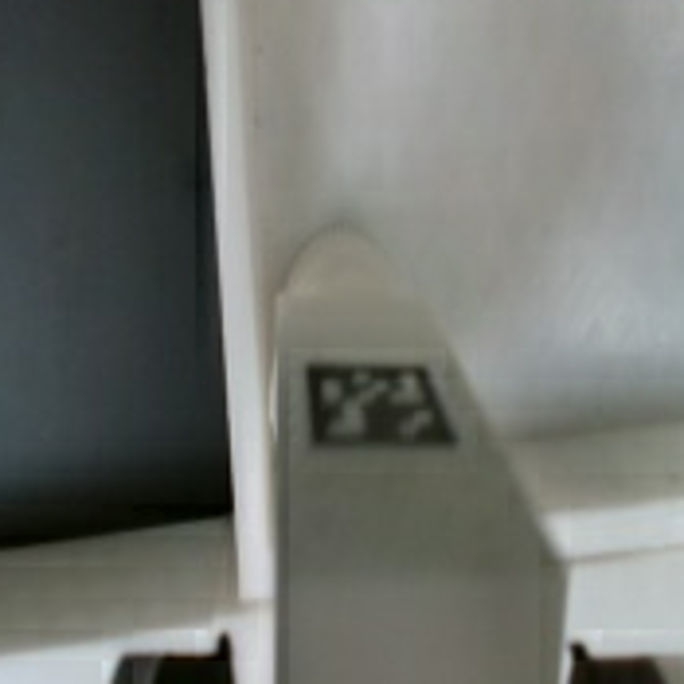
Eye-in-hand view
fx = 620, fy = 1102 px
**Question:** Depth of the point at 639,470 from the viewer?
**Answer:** 15 cm

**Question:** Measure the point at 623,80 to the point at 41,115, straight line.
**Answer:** 14 cm

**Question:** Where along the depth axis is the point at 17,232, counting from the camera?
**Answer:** 15 cm

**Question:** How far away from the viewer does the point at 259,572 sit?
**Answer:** 14 cm

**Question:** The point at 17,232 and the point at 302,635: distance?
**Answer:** 12 cm

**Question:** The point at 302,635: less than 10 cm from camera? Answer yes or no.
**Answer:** yes

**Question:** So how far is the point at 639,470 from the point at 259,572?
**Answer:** 9 cm

